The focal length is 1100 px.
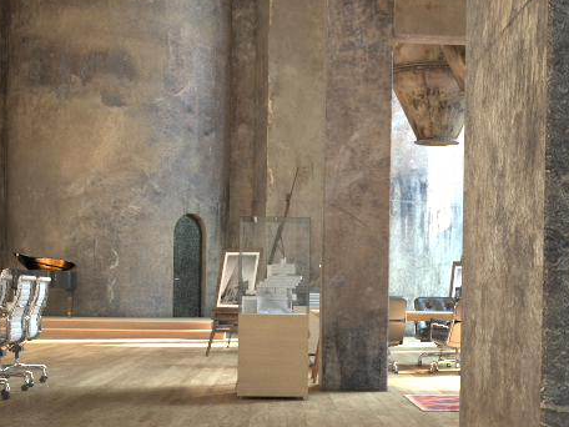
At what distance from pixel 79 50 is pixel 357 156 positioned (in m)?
14.8

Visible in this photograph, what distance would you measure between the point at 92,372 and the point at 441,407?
4.83 meters

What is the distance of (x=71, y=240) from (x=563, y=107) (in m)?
21.8

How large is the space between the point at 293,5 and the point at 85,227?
837cm

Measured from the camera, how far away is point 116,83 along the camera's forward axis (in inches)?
939

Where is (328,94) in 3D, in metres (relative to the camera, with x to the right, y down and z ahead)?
(0.42, -1.09, 10.29)

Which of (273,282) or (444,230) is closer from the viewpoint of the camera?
(444,230)

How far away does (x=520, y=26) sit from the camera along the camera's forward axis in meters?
2.82

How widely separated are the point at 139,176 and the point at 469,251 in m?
20.7

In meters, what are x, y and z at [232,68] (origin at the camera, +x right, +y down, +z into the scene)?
(-1.17, -3.32, 25.86)

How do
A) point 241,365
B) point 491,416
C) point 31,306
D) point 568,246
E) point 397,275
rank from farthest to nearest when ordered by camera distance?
point 397,275 > point 31,306 > point 241,365 > point 491,416 > point 568,246

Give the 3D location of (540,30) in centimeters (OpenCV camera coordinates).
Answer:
(61, -43, 260)

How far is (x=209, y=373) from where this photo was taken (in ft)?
39.6

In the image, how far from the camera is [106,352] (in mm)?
15996

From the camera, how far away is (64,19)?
24084mm

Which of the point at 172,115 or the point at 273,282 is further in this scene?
the point at 273,282

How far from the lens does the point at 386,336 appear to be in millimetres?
10126

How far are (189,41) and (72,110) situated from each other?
293cm

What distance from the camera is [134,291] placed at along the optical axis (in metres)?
23.6

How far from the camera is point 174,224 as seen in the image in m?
24.0

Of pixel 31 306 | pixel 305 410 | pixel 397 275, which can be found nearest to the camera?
pixel 305 410

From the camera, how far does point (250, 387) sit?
30.1 feet

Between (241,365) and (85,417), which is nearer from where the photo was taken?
(85,417)
